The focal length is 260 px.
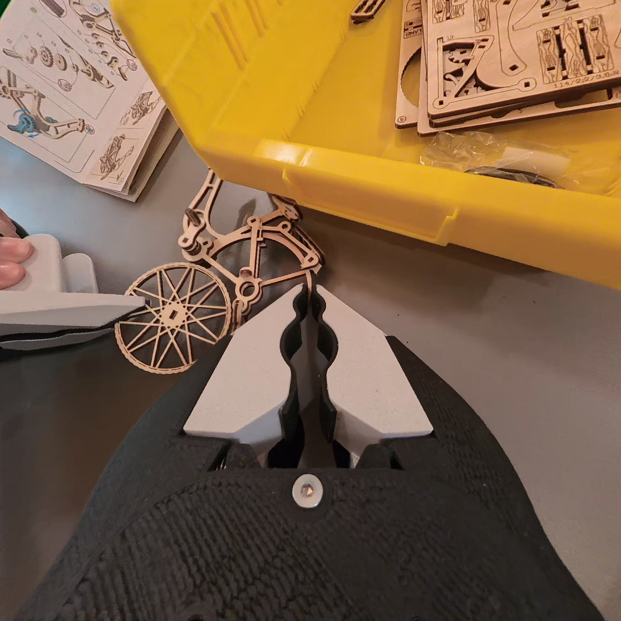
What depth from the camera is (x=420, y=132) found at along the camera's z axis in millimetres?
145

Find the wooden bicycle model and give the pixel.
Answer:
(248, 265)

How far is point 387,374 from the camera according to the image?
80mm

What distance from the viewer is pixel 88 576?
0.041m

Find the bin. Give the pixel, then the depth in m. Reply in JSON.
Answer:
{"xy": [336, 161], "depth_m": 0.112}

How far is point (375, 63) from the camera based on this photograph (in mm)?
183

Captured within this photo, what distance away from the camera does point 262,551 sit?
0.043 m

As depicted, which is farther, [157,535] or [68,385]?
[68,385]

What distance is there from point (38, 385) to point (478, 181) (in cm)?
31.8

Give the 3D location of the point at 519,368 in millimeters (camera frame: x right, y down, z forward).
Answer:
(93, 26, 116)

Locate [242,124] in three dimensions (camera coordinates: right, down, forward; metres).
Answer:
(-0.042, -0.113, 0.158)

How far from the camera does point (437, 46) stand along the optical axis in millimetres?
149

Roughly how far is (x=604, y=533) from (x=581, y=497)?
12mm

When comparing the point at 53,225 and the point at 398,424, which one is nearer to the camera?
the point at 398,424

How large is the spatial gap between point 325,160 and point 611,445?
6.39 inches

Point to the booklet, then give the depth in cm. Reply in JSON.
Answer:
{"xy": [67, 84], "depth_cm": 23.8}

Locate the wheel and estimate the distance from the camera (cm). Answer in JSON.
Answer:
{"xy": [171, 314], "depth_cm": 15.4}

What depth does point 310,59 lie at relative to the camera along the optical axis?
0.181 m

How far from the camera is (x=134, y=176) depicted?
223 millimetres

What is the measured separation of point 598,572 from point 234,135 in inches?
9.42

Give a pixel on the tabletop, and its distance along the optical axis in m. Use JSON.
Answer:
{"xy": [470, 353], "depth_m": 0.124}

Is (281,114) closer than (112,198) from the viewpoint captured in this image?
Yes
